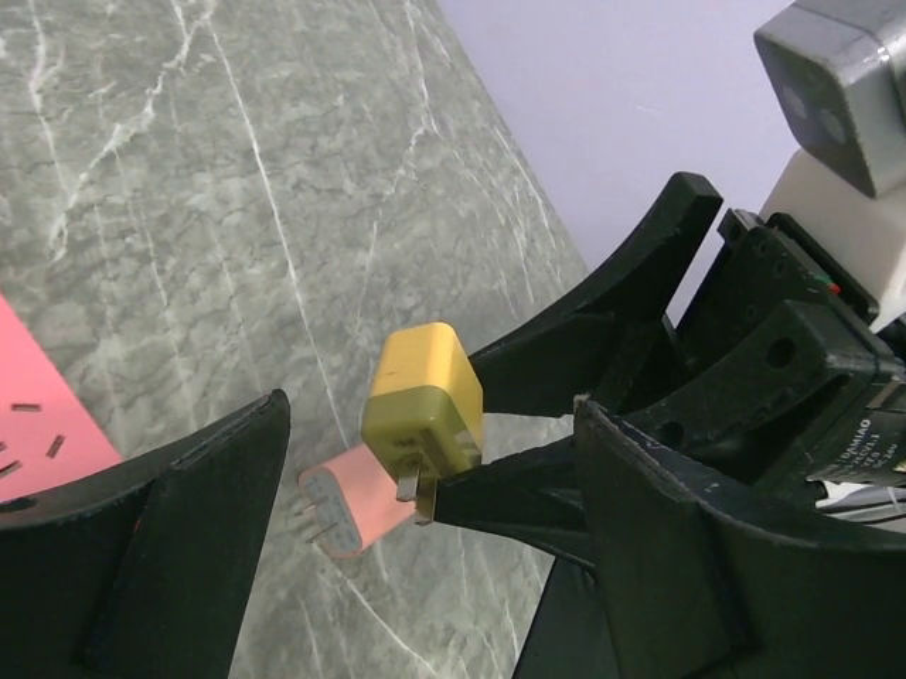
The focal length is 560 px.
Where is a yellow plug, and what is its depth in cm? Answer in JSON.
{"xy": [422, 418], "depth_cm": 15.6}
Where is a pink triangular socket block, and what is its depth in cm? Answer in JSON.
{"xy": [54, 446], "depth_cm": 15.8}
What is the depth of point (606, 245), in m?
0.679
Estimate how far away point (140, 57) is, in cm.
27.4
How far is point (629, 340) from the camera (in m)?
0.200
